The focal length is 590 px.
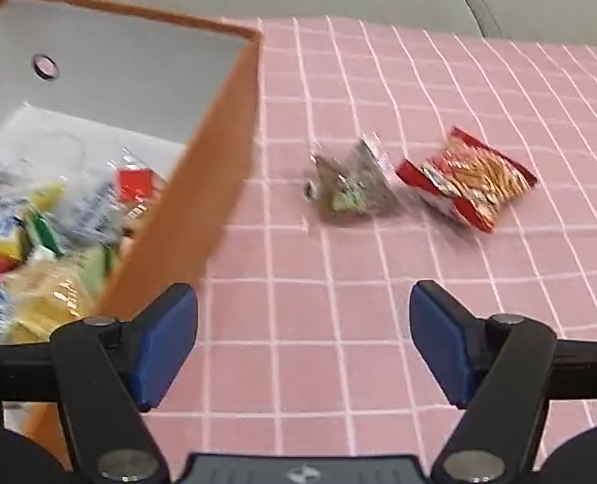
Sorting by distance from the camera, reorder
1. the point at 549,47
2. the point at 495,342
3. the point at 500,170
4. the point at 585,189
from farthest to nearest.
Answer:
1. the point at 549,47
2. the point at 585,189
3. the point at 500,170
4. the point at 495,342

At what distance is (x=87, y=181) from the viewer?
1.291 feet

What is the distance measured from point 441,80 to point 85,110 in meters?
0.32

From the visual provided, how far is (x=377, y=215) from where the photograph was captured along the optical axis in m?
0.41

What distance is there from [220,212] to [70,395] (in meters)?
0.28

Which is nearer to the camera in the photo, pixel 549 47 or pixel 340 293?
pixel 340 293

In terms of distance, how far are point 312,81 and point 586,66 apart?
1.116 ft

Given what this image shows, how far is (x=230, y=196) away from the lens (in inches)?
14.82

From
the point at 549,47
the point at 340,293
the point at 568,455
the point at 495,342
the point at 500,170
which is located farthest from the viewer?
the point at 549,47

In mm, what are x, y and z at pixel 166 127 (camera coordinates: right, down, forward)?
(-97, -83, 421)

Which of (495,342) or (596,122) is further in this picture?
(596,122)

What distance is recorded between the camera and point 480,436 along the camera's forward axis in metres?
0.07

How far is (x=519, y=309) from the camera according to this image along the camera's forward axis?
0.36 meters

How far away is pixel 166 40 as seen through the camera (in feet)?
1.20

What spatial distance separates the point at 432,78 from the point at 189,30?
0.27 m

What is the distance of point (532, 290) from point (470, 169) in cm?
9.4

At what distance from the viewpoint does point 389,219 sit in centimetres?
40.5

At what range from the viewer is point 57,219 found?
344mm

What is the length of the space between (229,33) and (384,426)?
0.25 metres

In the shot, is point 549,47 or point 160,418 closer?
point 160,418

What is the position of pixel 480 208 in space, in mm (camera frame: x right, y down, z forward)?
(121, -21, 382)

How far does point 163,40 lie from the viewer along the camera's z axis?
36.5 cm

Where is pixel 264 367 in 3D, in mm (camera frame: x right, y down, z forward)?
(-19, 70, 324)
